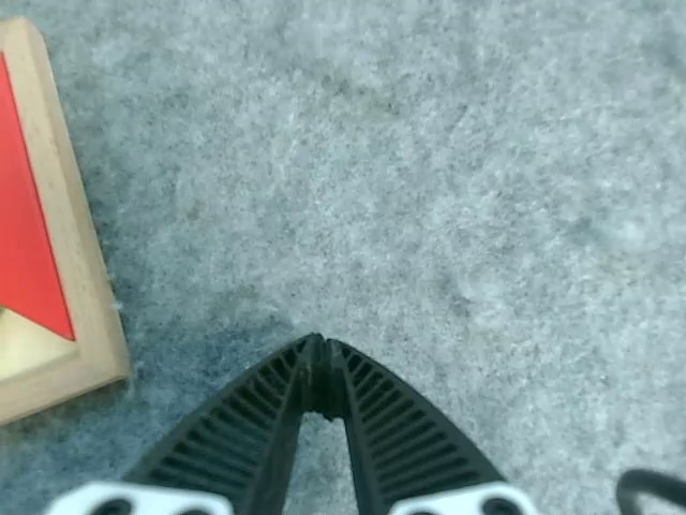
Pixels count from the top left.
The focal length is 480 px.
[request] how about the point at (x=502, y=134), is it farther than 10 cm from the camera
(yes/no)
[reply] Yes.
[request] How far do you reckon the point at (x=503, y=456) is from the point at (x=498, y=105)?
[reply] approx 9.8 cm
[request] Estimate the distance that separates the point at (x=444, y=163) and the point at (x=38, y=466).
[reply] Roughly 14.8 cm in a straight line.
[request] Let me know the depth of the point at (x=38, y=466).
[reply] The camera is 14.1 cm from the point at (x=38, y=466).
